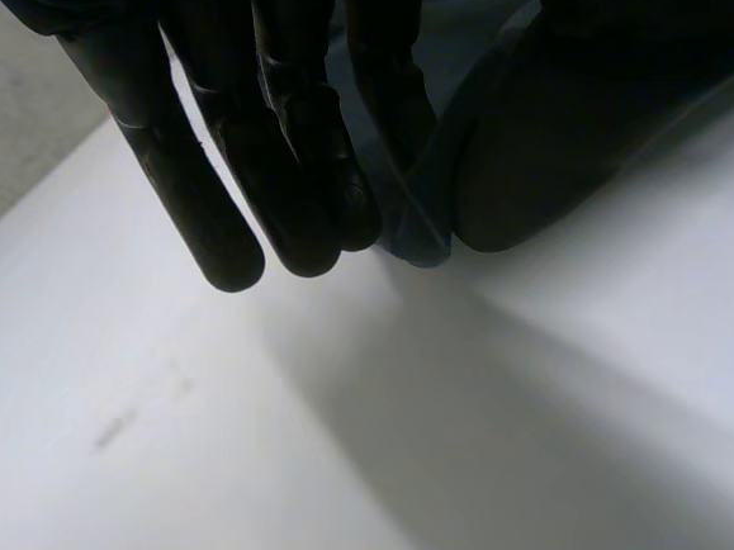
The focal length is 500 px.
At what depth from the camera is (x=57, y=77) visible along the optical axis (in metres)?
0.607

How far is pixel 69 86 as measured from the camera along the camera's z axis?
615 millimetres

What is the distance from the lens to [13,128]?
0.599m

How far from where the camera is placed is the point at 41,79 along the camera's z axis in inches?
23.61

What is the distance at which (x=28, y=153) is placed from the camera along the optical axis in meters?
0.612

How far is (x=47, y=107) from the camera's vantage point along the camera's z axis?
0.610m
